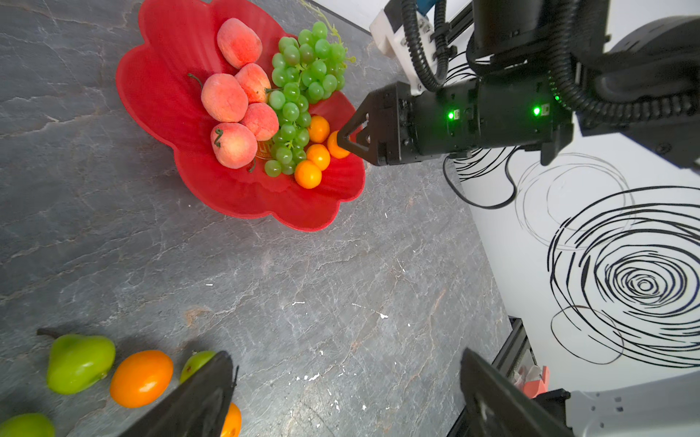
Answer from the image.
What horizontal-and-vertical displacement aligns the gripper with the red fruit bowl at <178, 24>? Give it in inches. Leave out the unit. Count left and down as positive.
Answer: [+6.2, -5.4]
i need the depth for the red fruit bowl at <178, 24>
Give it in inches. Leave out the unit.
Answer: 9.0
